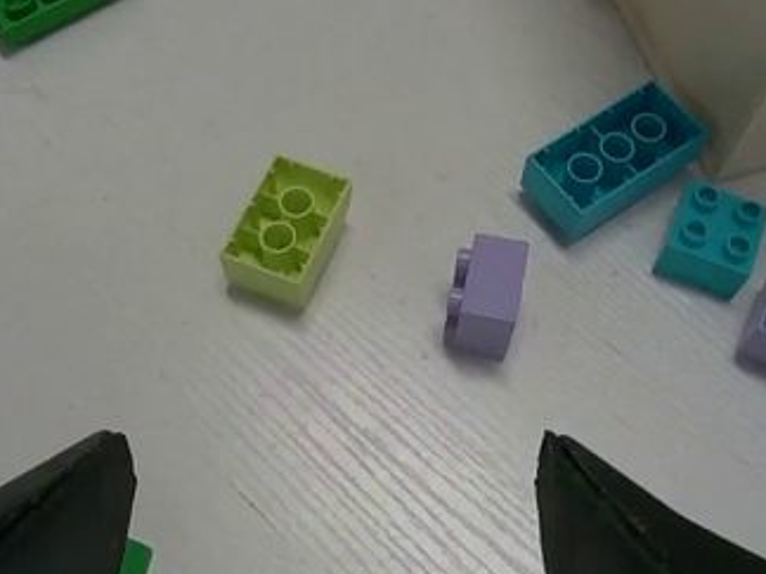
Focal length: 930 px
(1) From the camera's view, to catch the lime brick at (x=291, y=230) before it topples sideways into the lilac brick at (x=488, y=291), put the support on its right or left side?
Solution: Right
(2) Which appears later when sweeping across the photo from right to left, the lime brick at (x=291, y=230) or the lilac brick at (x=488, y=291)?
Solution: The lime brick
